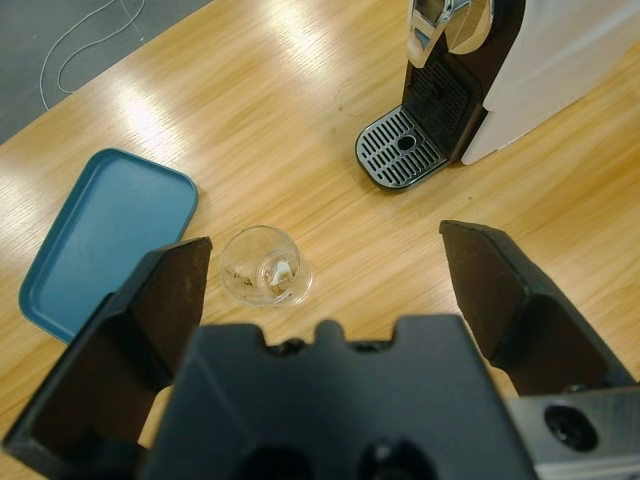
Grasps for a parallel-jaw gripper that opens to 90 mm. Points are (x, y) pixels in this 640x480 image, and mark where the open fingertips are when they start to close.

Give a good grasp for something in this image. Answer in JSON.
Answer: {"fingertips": [[231, 236], [246, 252]]}

